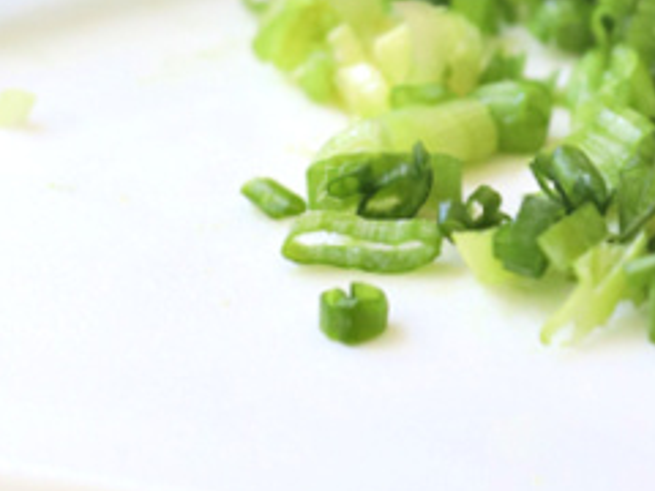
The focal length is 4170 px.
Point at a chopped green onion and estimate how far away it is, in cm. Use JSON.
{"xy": [361, 244], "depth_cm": 49.2}
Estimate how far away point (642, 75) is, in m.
0.508
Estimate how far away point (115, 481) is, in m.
0.460
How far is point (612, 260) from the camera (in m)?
0.484
